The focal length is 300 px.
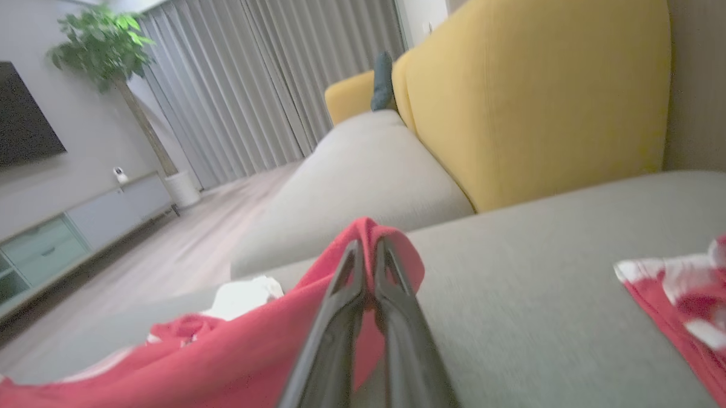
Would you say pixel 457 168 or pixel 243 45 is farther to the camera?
pixel 243 45

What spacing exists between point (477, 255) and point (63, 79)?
3532 millimetres

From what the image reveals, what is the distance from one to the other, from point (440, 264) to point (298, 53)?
11.949 ft

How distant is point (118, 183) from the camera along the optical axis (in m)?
2.654

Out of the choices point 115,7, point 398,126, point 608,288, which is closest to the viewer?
point 608,288

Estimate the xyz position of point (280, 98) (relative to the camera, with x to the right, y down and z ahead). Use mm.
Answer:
(-965, -1228, 3594)

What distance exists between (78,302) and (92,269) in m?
0.646

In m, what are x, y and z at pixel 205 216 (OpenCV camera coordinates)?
(-1.389, 0.109, 2.640)

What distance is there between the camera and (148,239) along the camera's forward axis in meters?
2.508

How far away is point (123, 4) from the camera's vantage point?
10.511 feet

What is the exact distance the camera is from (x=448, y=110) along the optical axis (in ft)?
2.214

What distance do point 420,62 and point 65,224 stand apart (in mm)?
2441

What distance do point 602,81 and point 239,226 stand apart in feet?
6.585

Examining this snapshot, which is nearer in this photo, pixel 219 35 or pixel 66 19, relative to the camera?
pixel 66 19

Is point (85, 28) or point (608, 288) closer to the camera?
point (608, 288)

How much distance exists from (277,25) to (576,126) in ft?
11.844

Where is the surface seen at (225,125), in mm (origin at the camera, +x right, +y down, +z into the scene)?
(-1667, -954, 3715)

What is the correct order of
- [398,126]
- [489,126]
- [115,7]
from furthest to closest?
[115,7]
[398,126]
[489,126]

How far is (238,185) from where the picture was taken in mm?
3466

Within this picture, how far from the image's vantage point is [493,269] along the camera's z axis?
28.5 cm

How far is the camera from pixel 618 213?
0.316 meters

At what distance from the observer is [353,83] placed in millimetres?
2630

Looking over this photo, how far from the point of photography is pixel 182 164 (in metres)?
3.712
